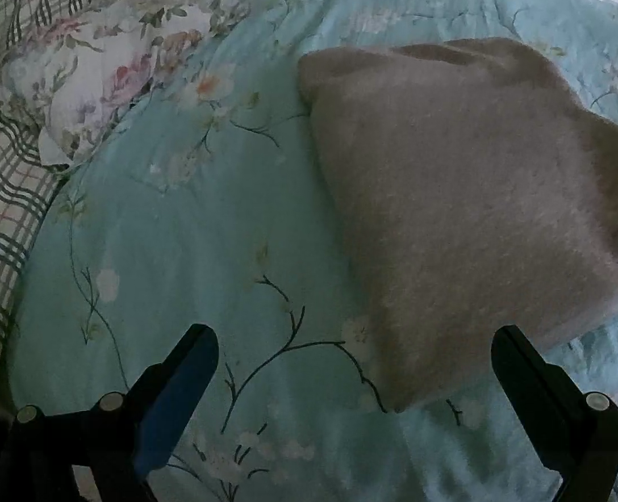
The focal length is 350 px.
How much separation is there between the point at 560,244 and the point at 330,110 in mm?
195

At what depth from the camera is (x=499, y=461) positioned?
0.458ft

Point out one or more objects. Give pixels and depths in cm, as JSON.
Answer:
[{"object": "small flowered cloth", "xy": [95, 80], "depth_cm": 38.5}, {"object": "grey folded cloth", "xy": [475, 211], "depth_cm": 18.4}, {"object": "blue flowered quilt", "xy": [180, 245], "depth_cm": 27.2}]

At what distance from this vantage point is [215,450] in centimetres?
18.0

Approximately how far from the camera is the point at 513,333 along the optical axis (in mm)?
95

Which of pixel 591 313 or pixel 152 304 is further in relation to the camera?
pixel 152 304

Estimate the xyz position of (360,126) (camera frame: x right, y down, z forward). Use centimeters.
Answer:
(3.6, -8.9, 23.9)

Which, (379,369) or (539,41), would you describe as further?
(539,41)

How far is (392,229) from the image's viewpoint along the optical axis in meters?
0.19

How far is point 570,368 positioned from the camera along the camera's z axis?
5.90 inches

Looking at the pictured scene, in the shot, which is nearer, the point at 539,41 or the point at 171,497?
the point at 171,497

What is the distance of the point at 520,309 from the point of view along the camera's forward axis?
0.502 feet

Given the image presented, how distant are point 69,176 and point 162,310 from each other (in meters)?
0.29

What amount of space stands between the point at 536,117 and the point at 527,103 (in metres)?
0.02

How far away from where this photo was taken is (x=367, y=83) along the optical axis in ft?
0.87

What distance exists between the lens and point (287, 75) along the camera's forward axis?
0.38 metres

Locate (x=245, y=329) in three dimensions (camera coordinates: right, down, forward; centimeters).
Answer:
(-4.1, 4.9, 21.8)

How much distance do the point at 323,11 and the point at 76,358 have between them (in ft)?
1.72
